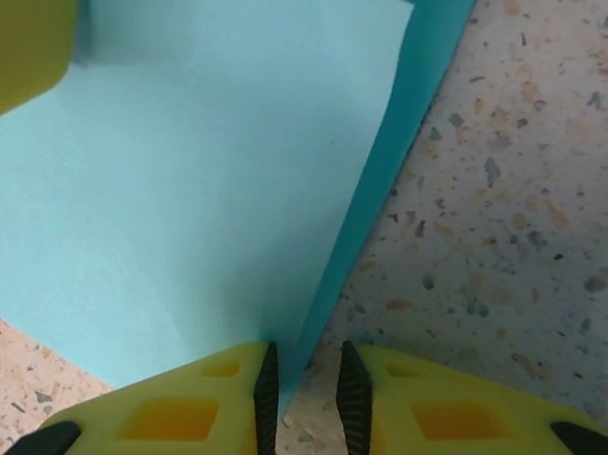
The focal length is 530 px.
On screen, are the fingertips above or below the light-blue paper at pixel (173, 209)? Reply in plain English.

The fingertips appear below the light-blue paper at pixel (173, 209) in the photo.

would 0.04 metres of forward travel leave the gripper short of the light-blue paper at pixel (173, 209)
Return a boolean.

false

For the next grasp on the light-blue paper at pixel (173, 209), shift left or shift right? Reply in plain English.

To grasp the light-blue paper at pixel (173, 209), the jaws have to slide left.

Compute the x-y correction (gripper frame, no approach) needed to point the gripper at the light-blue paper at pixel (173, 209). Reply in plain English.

Aligning the claw with the light-blue paper at pixel (173, 209) in the gripper frame takes 0.026 metres left and 0.023 metres up.

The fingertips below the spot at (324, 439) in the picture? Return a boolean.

False.

